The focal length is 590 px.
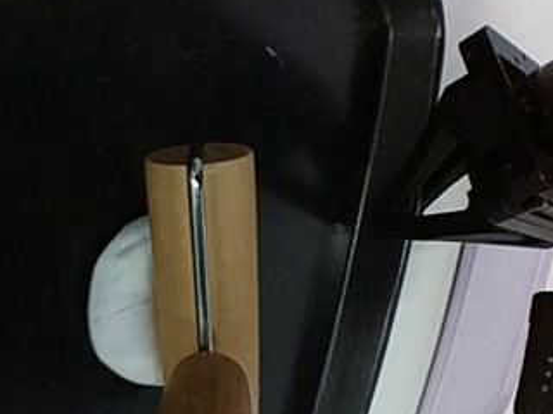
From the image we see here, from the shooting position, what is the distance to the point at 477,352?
47.0 centimetres

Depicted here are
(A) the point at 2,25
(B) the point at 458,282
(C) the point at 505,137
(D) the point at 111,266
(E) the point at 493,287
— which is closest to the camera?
(A) the point at 2,25

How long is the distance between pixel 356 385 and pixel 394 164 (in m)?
0.114

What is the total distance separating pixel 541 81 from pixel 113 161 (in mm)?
159

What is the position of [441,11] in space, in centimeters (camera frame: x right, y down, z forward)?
(8.3, -9.6, 27.6)

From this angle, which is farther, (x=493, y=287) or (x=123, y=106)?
(x=493, y=287)

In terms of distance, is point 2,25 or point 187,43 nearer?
point 2,25

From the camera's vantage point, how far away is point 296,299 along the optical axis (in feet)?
0.866

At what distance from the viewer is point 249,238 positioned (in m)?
0.156

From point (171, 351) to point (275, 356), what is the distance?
0.370ft

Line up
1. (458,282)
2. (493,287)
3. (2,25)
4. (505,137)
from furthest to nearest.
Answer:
(493,287), (458,282), (505,137), (2,25)

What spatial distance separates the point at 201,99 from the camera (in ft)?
0.657

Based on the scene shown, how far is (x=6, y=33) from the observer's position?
0.144m

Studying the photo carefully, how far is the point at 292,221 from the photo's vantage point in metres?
0.251

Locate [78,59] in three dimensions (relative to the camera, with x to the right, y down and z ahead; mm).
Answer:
(-56, -44, 163)

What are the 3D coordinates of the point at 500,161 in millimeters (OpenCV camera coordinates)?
(79, -17, 199)

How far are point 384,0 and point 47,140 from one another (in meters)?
0.182

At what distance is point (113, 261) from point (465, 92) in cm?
14.5

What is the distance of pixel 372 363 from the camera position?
11.58 inches

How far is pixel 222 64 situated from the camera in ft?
0.672

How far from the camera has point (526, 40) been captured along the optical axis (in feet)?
1.418

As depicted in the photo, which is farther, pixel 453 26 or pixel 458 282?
pixel 458 282

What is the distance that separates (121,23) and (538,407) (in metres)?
0.196
